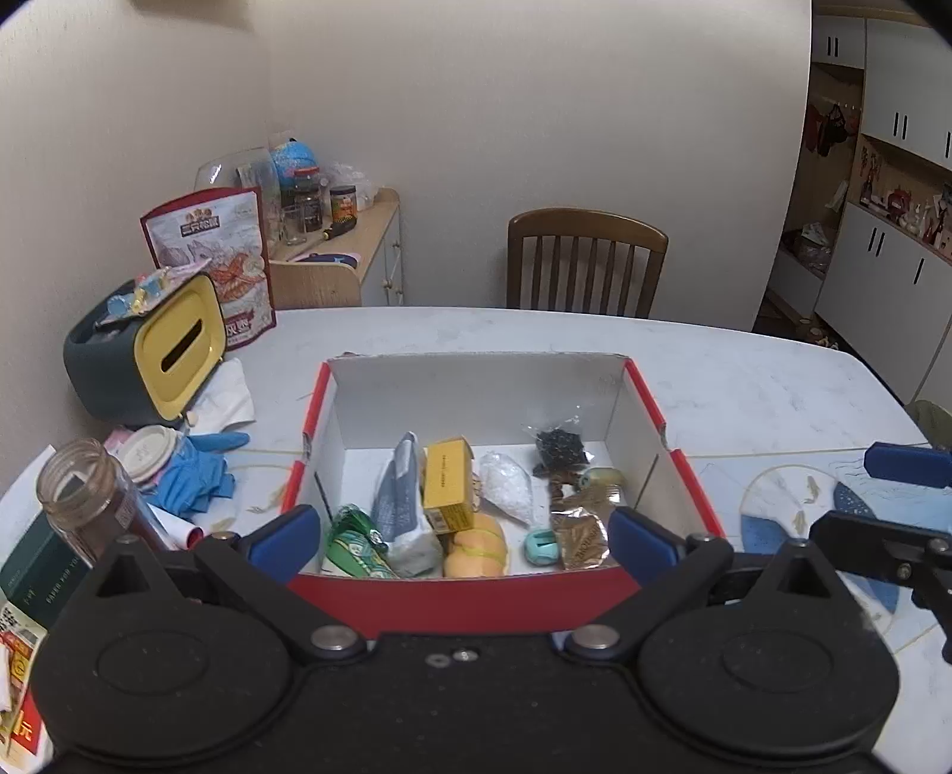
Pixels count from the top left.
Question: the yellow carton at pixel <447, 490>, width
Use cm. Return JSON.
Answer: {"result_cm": 3.5}

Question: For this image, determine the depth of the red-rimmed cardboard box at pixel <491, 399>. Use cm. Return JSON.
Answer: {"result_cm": 41.1}

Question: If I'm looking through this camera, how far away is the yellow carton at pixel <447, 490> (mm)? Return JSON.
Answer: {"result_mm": 309}

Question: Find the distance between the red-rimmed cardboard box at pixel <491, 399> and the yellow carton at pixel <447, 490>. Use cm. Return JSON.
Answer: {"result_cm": 12.6}

